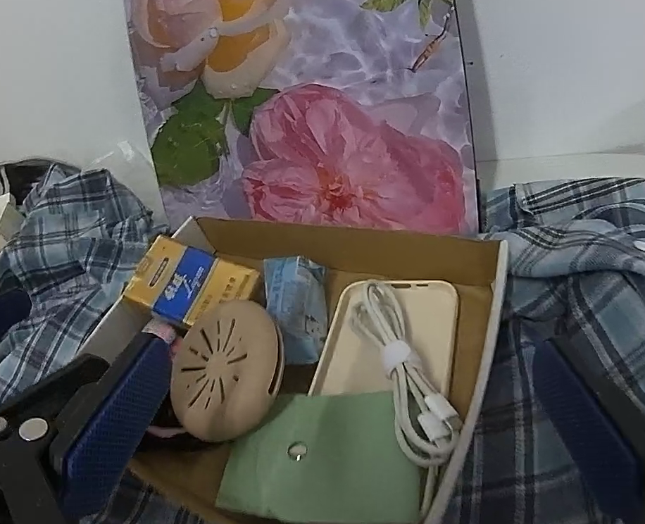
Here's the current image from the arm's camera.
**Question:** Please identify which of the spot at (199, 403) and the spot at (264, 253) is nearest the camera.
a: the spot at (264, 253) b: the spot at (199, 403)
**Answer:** b

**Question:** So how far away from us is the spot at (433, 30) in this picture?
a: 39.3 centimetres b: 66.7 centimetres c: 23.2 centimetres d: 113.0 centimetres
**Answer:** c

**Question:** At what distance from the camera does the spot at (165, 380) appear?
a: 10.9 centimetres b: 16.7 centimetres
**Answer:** a

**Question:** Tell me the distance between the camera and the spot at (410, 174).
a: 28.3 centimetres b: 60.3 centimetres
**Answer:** a

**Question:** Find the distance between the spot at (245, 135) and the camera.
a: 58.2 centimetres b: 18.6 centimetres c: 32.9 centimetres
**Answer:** c

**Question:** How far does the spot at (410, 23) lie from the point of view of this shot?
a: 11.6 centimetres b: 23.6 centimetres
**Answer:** b

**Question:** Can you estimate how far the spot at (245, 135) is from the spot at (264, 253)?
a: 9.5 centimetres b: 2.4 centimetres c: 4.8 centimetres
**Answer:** a

